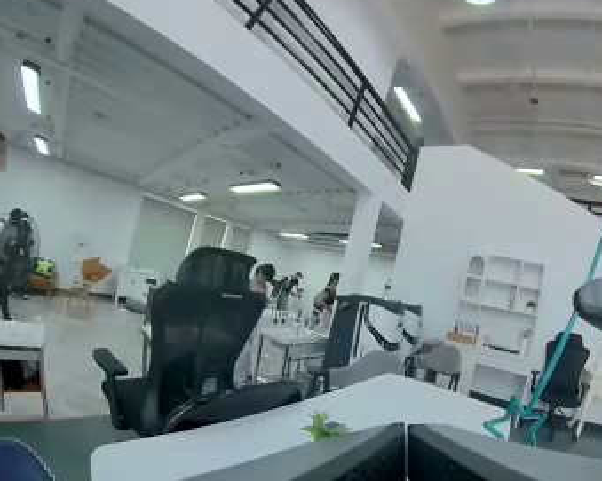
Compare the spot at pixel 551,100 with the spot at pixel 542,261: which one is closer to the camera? the spot at pixel 542,261
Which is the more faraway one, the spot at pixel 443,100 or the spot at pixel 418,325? the spot at pixel 443,100
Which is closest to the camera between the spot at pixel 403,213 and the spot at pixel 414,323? the spot at pixel 414,323
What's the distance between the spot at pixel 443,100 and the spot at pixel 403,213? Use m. 2.73 m
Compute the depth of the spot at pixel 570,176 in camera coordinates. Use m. 4.84 m
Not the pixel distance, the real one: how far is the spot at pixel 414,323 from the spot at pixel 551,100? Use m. 5.59 m
